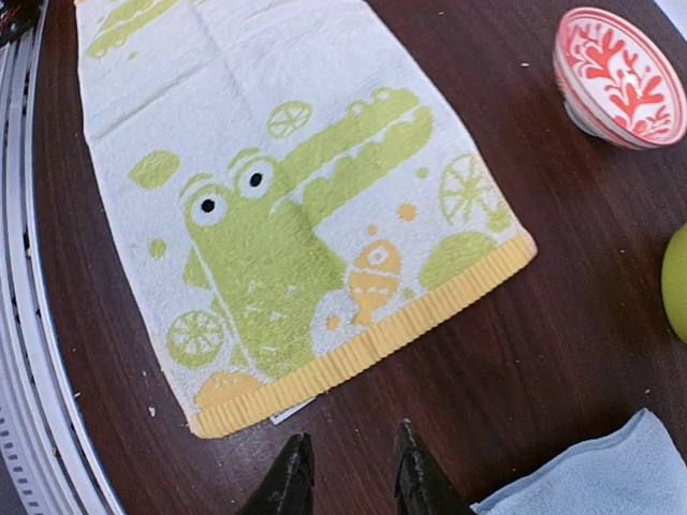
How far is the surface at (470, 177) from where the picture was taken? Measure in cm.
22.0
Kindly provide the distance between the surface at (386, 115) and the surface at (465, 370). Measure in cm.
16.9
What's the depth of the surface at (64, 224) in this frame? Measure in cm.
22.3
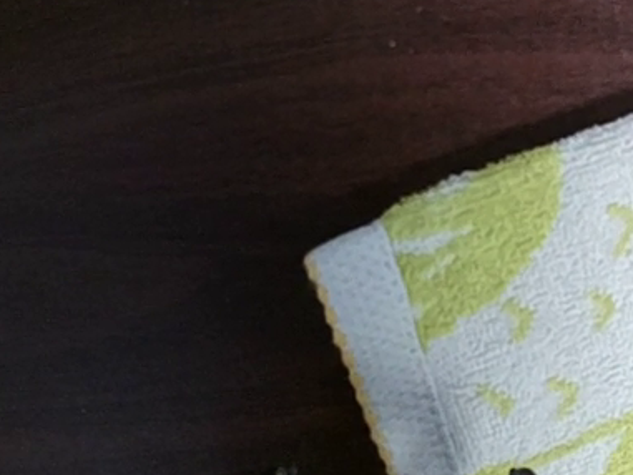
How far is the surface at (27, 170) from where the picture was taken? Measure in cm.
11.9
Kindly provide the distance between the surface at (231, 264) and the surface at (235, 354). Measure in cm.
1.9
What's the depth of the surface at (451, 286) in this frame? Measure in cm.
10.3
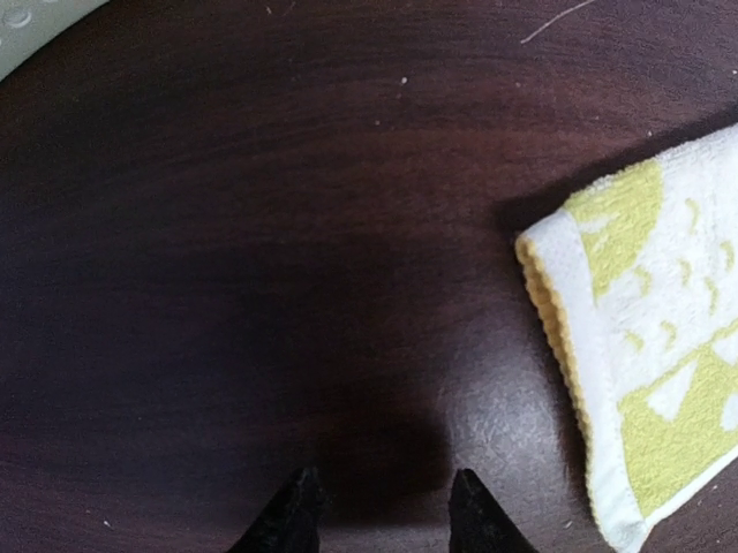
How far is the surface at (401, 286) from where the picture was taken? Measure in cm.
9.5
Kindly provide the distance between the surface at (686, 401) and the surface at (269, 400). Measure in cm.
12.9
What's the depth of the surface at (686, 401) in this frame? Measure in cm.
9.5
